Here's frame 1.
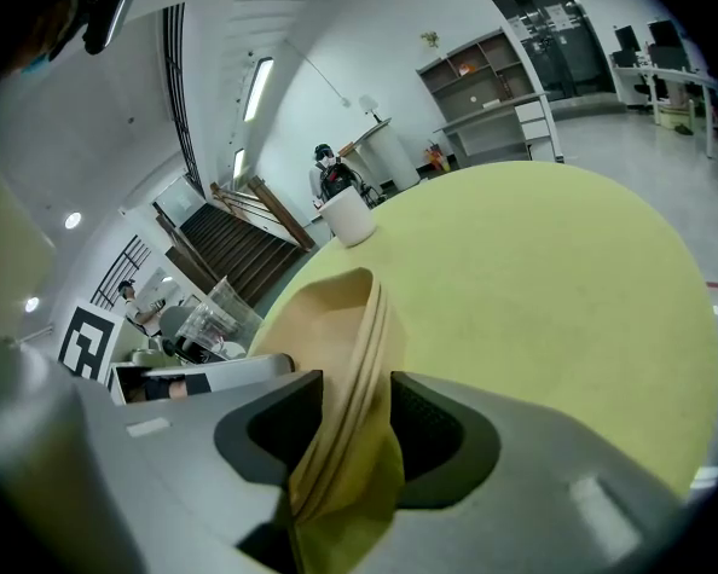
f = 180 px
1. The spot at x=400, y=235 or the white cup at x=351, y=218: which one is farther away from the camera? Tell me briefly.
The white cup at x=351, y=218 lies farther out.
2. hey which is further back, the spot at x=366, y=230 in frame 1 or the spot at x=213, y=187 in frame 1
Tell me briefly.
Looks like the spot at x=213, y=187 in frame 1.
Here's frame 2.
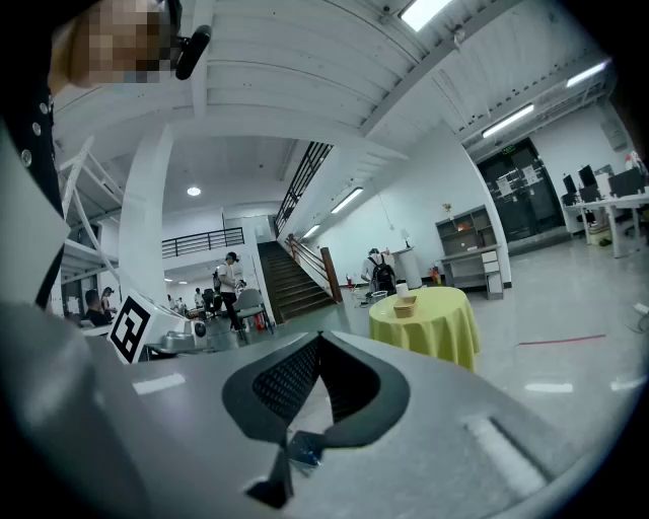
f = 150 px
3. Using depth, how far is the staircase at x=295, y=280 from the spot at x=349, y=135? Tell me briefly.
Estimated: 3.431m.
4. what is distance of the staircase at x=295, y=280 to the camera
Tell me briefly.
That's 4.051m.
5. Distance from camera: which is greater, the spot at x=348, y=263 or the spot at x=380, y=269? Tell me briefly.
The spot at x=348, y=263 lies farther out.
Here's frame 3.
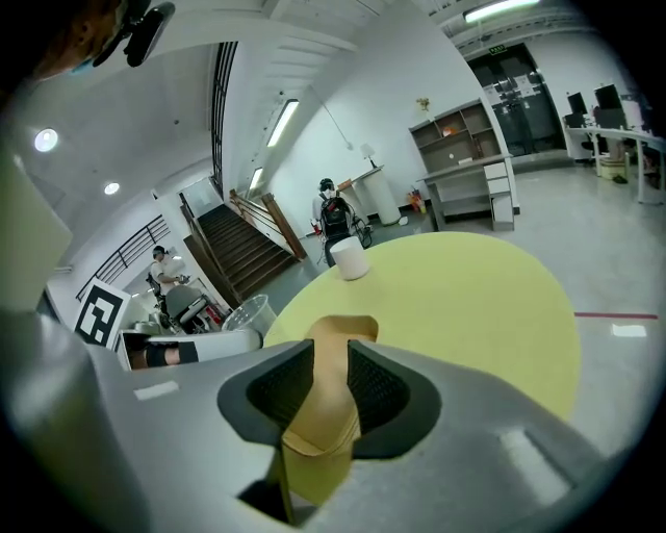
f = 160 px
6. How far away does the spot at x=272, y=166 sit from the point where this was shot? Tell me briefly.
The depth is 3.787m.
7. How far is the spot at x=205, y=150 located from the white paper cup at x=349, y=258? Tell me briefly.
Somewhere around 7.219m.
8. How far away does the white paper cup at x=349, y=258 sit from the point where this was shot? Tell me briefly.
0.377m or so.
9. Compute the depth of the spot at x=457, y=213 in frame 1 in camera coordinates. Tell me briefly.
The camera is 0.218m from the spot at x=457, y=213 in frame 1.
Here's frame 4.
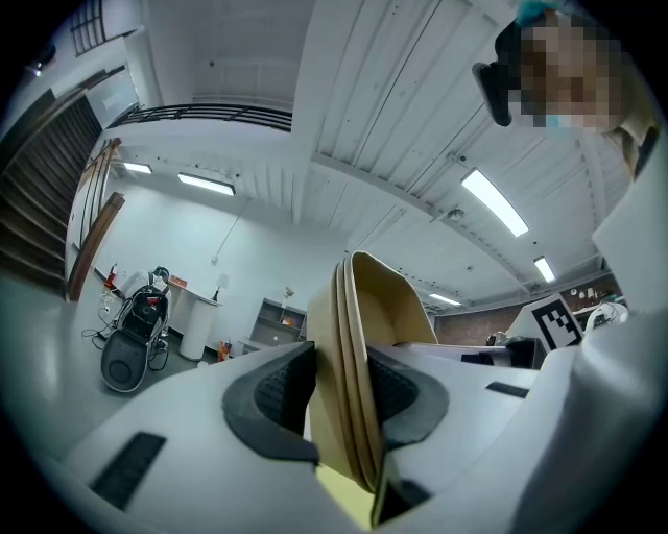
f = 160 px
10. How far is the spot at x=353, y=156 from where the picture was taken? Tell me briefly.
About 1.514m.
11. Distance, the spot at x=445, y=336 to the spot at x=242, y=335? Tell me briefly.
Around 5.583m.
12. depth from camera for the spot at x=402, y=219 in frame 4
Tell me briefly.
Estimated at 2.160m.
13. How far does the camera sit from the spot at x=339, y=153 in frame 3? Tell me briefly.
Its depth is about 2.304m.
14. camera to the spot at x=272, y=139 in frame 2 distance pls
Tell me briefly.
4.387m or so.
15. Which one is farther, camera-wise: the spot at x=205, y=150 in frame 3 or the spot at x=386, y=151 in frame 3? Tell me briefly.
The more distant is the spot at x=205, y=150 in frame 3.
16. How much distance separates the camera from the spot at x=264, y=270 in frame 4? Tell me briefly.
2.200m.
